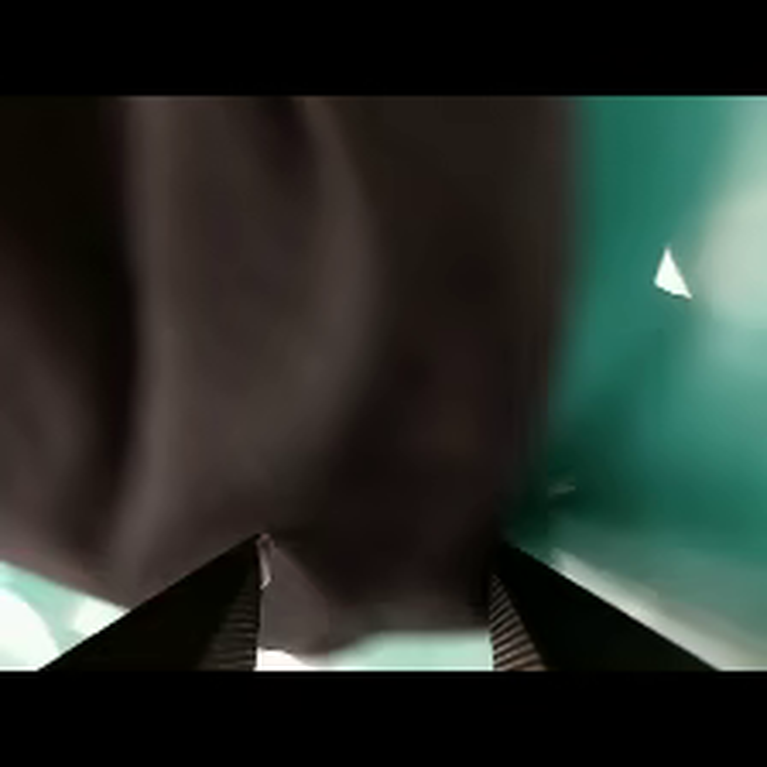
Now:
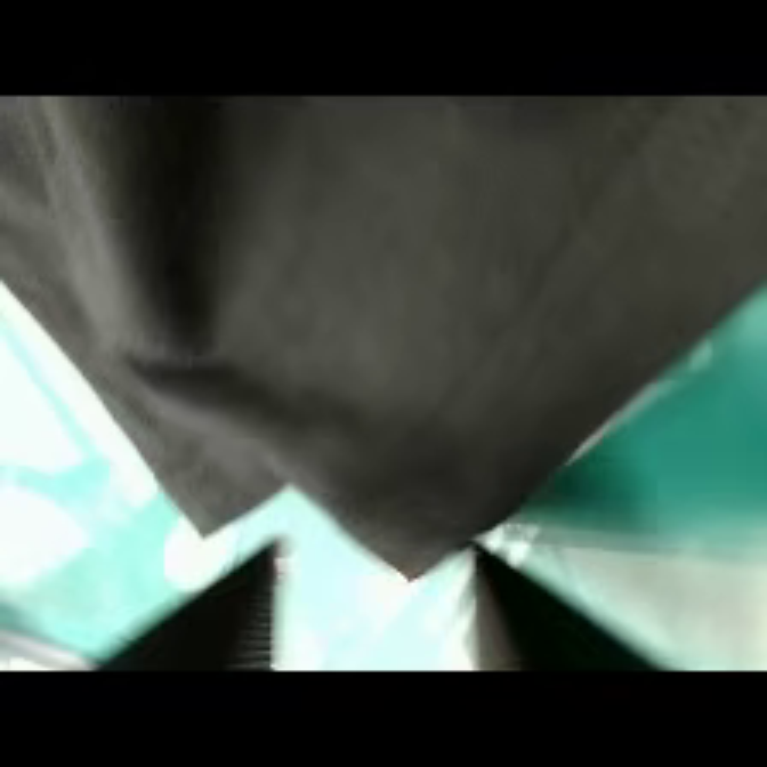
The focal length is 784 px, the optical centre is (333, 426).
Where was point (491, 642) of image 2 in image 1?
on the gripper
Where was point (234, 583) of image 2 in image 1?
on the gripper
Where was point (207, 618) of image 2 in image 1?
on the gripper
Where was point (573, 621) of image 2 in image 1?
on the gripper
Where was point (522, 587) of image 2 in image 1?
on the gripper
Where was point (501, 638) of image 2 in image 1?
on the gripper
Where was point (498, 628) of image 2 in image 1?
on the gripper
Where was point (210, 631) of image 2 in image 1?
on the gripper
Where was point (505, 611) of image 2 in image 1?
on the gripper
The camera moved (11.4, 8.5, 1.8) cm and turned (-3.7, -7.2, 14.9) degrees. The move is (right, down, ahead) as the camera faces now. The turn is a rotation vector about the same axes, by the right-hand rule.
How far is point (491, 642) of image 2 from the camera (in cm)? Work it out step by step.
In image 1: it moves with the camera, so can't triangulate
Estimated depth ~ 13.4 cm
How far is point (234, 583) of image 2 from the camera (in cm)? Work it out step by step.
In image 1: it moves with the camera, so can't triangulate
Estimated depth ~ 13.8 cm
